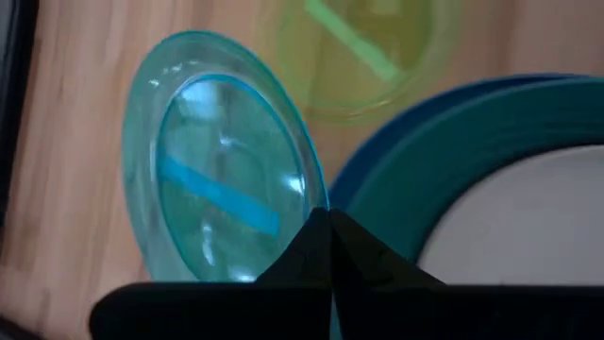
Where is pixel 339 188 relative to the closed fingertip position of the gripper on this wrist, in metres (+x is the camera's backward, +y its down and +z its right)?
(-0.112, -0.008, 0.015)

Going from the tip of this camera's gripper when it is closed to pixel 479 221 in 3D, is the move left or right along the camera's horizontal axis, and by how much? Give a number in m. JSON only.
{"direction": "right", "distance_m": 0.095}

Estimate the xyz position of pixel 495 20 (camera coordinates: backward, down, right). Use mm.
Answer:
(-209, -106, 133)

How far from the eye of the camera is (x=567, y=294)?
0.115ft

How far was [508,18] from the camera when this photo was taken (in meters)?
0.206

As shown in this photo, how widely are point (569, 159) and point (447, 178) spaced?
0.060 m

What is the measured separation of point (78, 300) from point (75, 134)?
0.185 metres

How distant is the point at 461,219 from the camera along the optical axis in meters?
0.180

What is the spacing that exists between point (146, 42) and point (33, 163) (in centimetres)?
21.3

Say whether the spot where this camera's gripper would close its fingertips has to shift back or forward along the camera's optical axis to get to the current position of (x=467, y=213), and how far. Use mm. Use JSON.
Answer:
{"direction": "forward", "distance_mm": 70}

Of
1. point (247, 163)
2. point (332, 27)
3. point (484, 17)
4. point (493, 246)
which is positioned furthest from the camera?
point (332, 27)

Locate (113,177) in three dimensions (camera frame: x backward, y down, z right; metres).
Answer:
(-0.324, 0.004, -0.203)

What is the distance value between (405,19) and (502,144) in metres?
0.119

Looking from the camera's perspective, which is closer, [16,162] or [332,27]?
[332,27]

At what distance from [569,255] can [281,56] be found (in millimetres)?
244

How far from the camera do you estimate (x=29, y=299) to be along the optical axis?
355 millimetres

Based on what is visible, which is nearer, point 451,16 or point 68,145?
point 451,16

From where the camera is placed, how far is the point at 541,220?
177mm

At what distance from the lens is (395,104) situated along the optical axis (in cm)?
22.9

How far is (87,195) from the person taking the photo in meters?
0.335

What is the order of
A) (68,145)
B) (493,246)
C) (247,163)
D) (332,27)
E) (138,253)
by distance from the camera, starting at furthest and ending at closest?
1. (68,145)
2. (138,253)
3. (332,27)
4. (493,246)
5. (247,163)

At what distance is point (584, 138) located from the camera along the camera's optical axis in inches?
6.58

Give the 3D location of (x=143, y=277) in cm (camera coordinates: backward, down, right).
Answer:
(-30.1, 10.3, -15.9)

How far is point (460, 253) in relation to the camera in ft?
0.601

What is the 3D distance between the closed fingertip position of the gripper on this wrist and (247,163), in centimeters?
6.4

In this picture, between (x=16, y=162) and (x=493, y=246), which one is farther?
(x=16, y=162)

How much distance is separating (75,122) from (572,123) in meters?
0.452
